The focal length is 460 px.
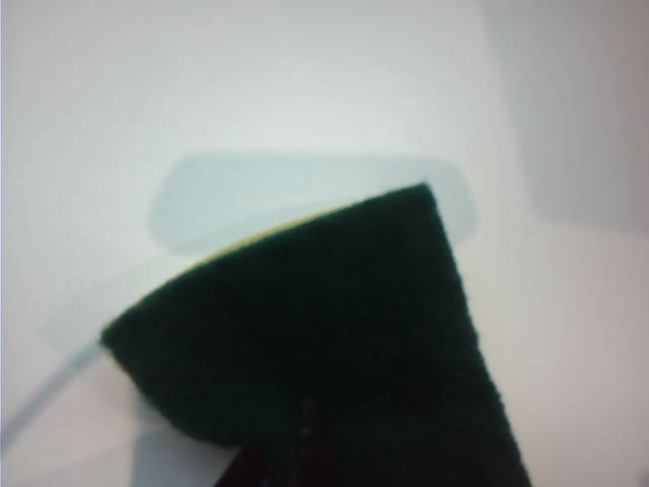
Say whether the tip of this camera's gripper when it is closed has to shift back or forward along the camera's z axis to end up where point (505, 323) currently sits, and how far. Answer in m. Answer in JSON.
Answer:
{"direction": "forward", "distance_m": 0.028}

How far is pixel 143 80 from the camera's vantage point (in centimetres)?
11.6

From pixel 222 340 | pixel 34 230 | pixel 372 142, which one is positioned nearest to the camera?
pixel 222 340

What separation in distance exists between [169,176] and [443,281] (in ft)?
0.231

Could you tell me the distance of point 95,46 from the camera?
0.115 m

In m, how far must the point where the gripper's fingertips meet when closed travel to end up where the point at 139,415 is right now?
0.034

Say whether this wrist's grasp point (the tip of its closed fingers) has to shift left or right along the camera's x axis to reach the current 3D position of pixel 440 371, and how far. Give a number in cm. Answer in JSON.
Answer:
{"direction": "right", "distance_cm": 3.0}

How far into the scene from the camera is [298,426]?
8.5cm

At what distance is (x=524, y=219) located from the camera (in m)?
0.130

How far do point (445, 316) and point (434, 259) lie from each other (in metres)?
0.011

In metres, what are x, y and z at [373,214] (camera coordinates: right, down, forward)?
(0.008, -0.006, 0.085)

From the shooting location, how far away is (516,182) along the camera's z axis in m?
0.132

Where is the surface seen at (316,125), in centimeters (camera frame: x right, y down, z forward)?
(-0.4, -3.2, 12.3)

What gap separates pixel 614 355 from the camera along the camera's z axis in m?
0.128

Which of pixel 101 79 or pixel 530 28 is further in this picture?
pixel 530 28

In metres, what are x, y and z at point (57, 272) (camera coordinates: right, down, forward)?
(-0.062, 0.006, 0.105)

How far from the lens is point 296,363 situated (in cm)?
8.4

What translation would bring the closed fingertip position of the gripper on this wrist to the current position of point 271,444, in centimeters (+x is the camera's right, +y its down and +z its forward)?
(-0.2, -0.1, -0.9)

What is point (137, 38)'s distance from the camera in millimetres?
118

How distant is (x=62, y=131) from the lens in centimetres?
11.0

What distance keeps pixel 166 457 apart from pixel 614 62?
0.556ft

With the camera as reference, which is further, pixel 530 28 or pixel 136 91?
pixel 530 28

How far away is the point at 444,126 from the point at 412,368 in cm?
7.3

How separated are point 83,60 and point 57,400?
0.081m

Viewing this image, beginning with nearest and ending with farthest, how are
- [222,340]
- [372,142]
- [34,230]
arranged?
1. [222,340]
2. [34,230]
3. [372,142]

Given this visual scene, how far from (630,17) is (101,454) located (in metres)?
0.197
